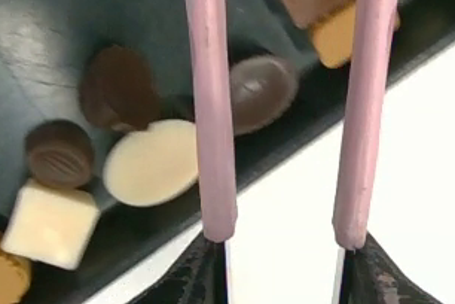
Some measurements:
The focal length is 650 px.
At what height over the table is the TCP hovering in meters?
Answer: To bring its tips level with the table, the hand must descend 0.108 m.
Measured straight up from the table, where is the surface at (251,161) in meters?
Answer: Relative to the table, the height of the surface at (251,161) is 0.022 m.
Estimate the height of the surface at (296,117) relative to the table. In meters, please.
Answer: The surface at (296,117) is 0.018 m above the table.
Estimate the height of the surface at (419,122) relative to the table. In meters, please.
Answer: Relative to the table, the height of the surface at (419,122) is 0.000 m.
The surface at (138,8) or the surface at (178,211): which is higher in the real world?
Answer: The one that's higher is the surface at (178,211).
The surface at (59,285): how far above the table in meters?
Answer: Measured up from the table, the surface at (59,285) is at 0.016 m.
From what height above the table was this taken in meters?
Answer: The camera is 0.234 m above the table.
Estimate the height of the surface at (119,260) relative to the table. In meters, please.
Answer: Relative to the table, the height of the surface at (119,260) is 0.023 m.
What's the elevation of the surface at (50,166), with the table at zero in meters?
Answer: The surface at (50,166) is 0.015 m above the table.
